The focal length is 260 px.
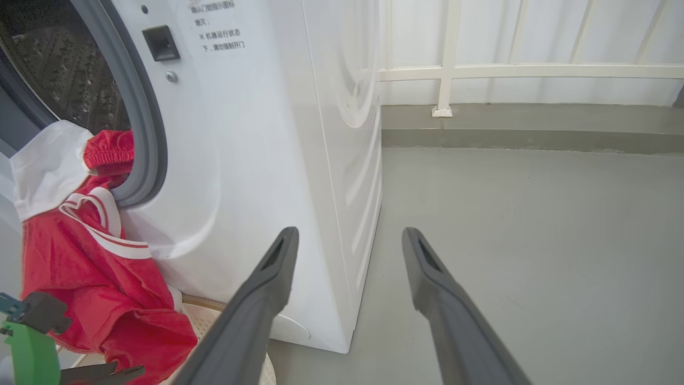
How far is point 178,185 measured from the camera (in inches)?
11.84

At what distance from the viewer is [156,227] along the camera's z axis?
0.365 m

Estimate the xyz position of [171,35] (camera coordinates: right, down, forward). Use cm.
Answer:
(-12.7, -13.3, 18.9)

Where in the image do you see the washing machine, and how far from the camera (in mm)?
(240, 161), 220 mm

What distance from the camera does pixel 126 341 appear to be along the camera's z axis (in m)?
0.348

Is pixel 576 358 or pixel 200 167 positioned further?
pixel 576 358

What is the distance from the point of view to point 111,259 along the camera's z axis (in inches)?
13.42

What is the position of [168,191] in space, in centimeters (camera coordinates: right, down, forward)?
(-21.1, -2.9, 31.3)

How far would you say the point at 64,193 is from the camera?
33.5cm

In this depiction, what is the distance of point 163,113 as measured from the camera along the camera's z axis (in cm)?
23.9

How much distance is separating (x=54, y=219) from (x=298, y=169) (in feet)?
1.177

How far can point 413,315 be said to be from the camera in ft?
1.617

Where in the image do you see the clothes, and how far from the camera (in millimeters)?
[96, 277], 351 millimeters

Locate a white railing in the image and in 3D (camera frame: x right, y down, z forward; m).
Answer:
(508, 69), at (0.594, -0.533, 0.950)

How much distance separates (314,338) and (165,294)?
236mm

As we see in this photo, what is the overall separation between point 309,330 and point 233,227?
0.223 m

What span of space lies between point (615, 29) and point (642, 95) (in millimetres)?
323

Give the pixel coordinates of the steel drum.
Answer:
(64, 64)

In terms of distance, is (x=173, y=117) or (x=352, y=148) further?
(x=352, y=148)

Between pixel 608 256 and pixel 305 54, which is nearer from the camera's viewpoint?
pixel 305 54

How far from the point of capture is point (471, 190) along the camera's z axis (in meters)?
0.802
